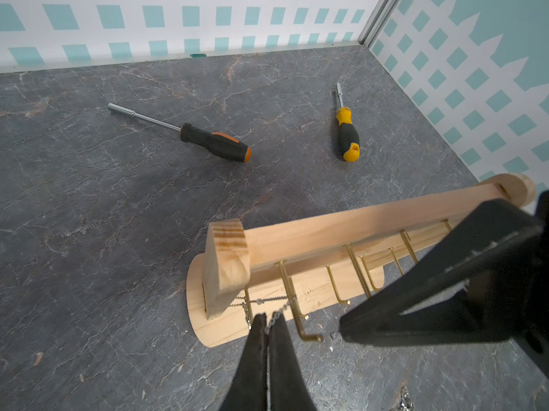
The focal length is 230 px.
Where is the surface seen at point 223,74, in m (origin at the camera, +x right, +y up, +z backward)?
(-0.092, 0.220, -0.404)

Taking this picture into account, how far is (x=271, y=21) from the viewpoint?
472 mm

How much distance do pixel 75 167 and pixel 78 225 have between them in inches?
2.78

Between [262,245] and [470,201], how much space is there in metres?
0.137

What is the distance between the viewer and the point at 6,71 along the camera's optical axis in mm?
282

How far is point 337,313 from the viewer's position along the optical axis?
288 mm

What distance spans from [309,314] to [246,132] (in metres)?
0.261

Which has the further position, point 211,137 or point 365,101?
point 365,101

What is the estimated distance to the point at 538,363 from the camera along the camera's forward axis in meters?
0.105

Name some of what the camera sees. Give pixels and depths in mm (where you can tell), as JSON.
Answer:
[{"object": "wooden stand", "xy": [346, 228], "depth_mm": 113}, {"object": "necklace chain", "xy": [279, 312]}, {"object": "dark stone table", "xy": [78, 213], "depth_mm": 245}]

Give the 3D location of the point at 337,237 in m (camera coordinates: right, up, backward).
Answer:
(0.030, -0.014, -0.110)

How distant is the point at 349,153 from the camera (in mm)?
388

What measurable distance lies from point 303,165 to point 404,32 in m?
0.496

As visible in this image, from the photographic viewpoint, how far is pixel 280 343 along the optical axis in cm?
7.7

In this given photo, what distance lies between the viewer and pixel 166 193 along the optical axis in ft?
0.934

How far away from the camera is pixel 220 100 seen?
1.234 ft

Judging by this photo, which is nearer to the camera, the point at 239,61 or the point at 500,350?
the point at 500,350

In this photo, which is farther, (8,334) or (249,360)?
(8,334)
